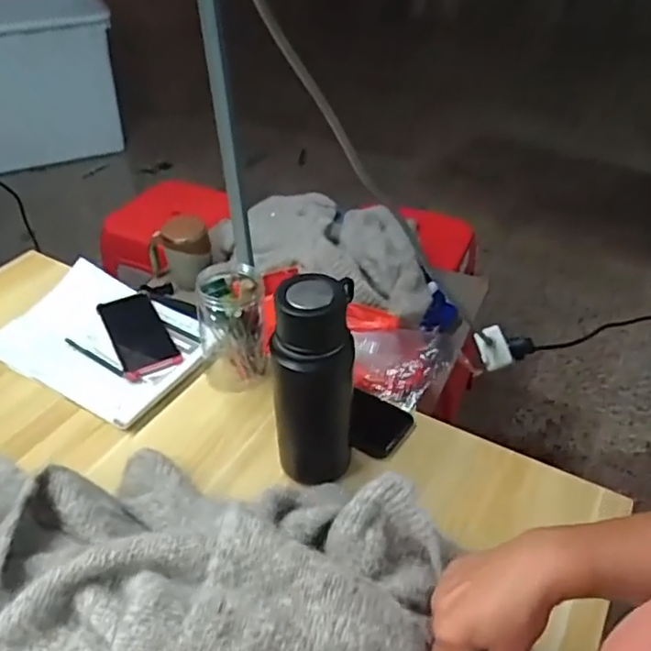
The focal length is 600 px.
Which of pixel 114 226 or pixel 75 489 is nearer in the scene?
pixel 75 489

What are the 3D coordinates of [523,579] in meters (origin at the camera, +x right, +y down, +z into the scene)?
(0.132, 0.170, 0.403)

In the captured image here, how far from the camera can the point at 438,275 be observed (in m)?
1.24

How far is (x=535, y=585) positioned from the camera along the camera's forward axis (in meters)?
0.40

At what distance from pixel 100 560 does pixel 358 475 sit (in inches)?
13.38

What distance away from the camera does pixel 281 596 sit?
0.41 meters

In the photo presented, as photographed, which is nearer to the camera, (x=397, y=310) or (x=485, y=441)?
(x=485, y=441)

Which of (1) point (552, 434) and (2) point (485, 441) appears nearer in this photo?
(2) point (485, 441)

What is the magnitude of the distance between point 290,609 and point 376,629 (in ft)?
0.20

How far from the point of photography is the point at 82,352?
33.02 inches

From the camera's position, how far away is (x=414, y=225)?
55.79 inches

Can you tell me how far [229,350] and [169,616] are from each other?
43.4 cm

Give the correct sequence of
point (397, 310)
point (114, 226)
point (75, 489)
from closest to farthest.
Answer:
1. point (75, 489)
2. point (397, 310)
3. point (114, 226)

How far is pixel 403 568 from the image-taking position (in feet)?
1.57

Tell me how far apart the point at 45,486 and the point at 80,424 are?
183 millimetres

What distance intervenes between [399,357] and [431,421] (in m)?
0.15

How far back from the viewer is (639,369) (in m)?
1.75

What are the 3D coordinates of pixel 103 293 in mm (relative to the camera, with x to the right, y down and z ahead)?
(-329, -47, 896)

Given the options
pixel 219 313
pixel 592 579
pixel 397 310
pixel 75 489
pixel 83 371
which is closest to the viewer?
pixel 592 579

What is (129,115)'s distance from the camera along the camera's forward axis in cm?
265.3

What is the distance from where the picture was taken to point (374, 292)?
104.6 centimetres

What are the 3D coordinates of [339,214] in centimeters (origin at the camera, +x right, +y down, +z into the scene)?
(2.9, -23.1, 125.3)

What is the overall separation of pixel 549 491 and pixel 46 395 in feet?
2.07
